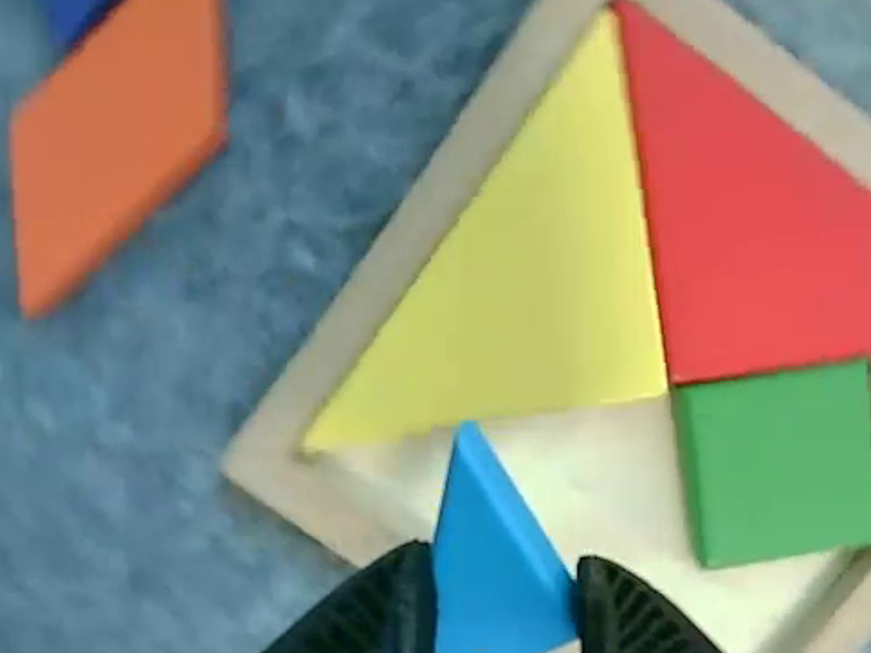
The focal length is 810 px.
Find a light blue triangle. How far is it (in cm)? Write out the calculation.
Location: (485, 572)
Edges: (432, 564), (574, 594)
Apparent size = sqrt((574 - 432)^2 + (594 - 564)^2) = 145 px
Actual size ≈ 2.1 cm
Depth = focal length * actual size / apparent size = 810 * 2.1 / 145 = 11.7 cm
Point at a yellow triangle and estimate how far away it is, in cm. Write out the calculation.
Location: (509, 294)
Edges: (453, 227), (665, 375)
Apparent size = sqrt((665 - 453)^2 + (375 - 227)^2) = 259 px
Actual size ≈ 4.7 cm
Depth = focal length * actual size / apparent size = 810 * 4.7 / 259 = 14.7 cm
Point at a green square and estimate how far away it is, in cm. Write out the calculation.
Location: (774, 460)
Edges: (767, 374), (794, 554)
Apparent size = sqrt((794 - 767)^2 + (554 - 374)^2) = 182 px
Actual size ≈ 3.5 cm
Depth = focal length * actual size / apparent size = 810 * 3.5 / 182 = 15.6 cm
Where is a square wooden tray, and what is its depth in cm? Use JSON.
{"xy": [394, 224], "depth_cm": 14.4}
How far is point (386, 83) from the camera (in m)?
0.15
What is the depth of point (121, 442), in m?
0.16
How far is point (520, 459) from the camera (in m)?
0.16
